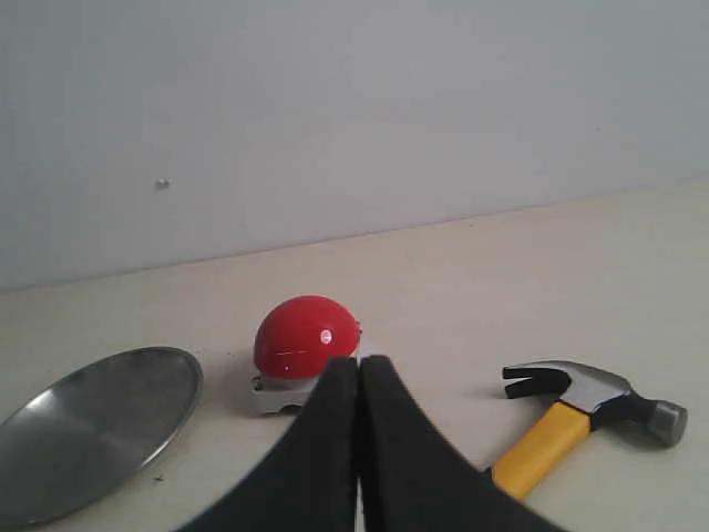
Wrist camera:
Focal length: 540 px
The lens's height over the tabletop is 298 millimeters.
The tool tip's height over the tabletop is 218 millimeters.
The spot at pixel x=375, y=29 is 248 millimeters above the tabletop.
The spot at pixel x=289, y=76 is 223 millimeters above the tabletop.
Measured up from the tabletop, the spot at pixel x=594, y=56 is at 165 millimeters.
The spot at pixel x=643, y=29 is 181 millimeters above the tabletop.
